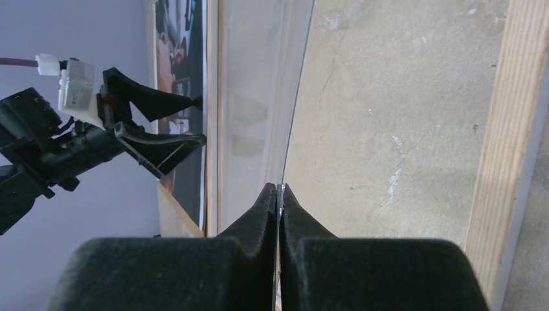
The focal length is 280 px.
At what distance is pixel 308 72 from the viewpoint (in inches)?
9.60

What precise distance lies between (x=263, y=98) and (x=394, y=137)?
15.7 centimetres

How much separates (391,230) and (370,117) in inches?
3.12

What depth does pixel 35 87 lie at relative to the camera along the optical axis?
1.986 ft

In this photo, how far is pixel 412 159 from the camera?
17.7 cm

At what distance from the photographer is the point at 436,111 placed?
0.163 metres

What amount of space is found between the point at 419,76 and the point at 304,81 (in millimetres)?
104

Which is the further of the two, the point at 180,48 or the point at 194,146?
the point at 180,48

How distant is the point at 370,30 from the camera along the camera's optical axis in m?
0.192

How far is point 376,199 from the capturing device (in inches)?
7.88

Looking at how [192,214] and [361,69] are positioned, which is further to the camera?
[192,214]

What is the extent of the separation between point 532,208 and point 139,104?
0.451 m

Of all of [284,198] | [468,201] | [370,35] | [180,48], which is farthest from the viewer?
[180,48]

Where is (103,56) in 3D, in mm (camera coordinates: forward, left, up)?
(675, 429, 253)

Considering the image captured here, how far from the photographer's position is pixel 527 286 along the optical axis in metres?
0.135

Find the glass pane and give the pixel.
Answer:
[259, 97]

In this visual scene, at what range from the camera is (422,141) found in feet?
0.558

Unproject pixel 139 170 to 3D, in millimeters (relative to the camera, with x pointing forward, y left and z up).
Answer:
(738, 370, -27)
